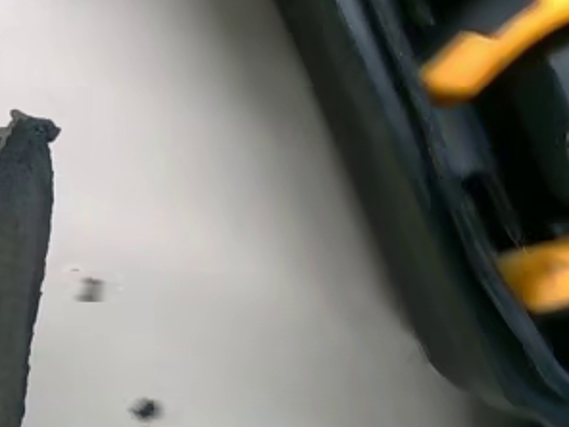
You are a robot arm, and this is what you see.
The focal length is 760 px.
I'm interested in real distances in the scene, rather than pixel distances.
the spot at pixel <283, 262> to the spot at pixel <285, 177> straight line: 15 mm.
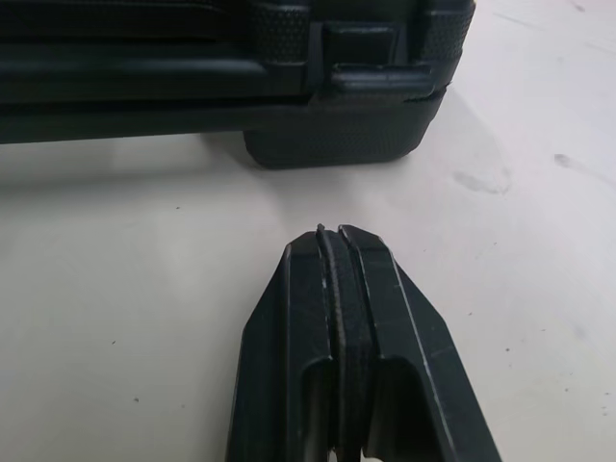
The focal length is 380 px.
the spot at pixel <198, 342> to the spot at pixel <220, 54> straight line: 74 mm.
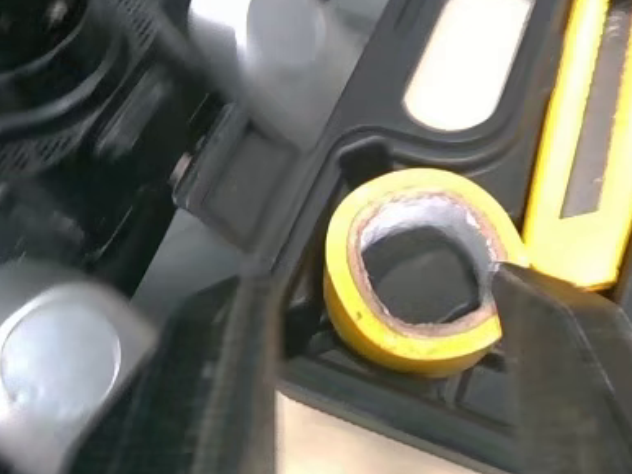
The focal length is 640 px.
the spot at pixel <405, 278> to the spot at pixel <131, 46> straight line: 210 mm.
